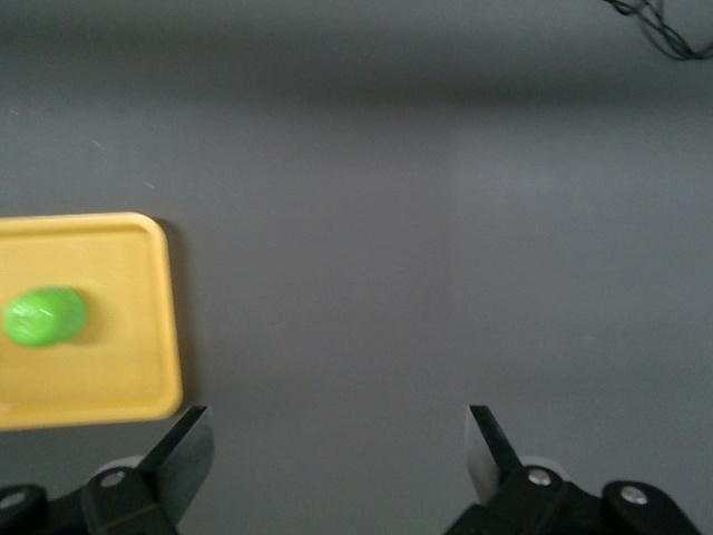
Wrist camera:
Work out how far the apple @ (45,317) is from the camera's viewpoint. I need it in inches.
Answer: 19.3 inches.
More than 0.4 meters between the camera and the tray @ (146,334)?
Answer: Yes.
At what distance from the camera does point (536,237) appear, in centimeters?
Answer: 57.8 centimeters.
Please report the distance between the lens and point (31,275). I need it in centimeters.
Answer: 54.9 centimeters.
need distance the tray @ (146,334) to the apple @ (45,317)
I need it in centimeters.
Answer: 11.4 centimeters.
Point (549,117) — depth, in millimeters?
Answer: 562 millimeters.
